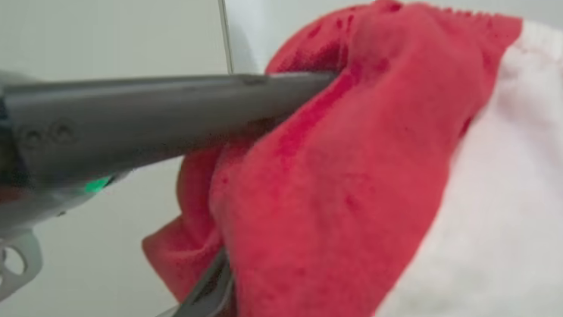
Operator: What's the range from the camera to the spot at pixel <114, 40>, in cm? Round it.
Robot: 80 cm from the camera.
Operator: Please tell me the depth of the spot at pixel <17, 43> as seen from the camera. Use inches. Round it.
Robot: Roughly 26 in from the viewpoint.
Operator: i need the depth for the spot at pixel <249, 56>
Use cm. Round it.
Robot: Roughly 102 cm from the viewpoint.
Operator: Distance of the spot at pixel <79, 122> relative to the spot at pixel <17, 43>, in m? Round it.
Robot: The distance is about 0.71 m.
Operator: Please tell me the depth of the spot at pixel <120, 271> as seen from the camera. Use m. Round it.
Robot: Approximately 0.70 m.
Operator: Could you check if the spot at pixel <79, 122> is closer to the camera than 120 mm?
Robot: Yes.
